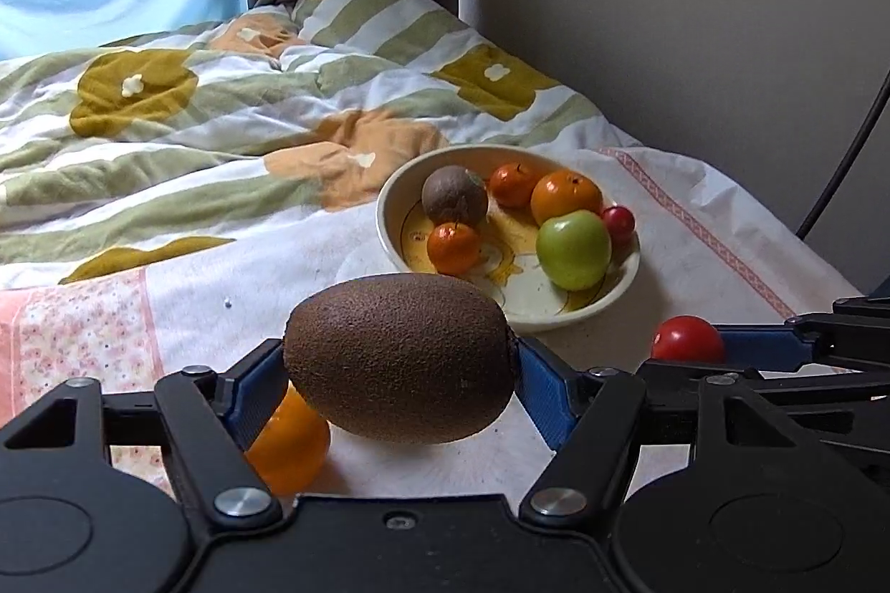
right or left: where does the kiwi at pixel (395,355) have to go to get to the green apple?
right
Would the kiwi be too wide to fit between fingers spread 0.025 m apart? Yes or no?
yes
Toward which side of the frame must the orange at pixel (566,190) be moved to get to the kiwi? Say left or right.
left
Direction check: does moving the kiwi to the red tomato at pixel (689,339) mean going left or right in the image?
right
In comparison to the kiwi, how is the green apple placed relative to the camera: farther or closer?
farther
To get to the kiwi, does the orange at pixel (566,190) need to travel up or down in the frame?
down
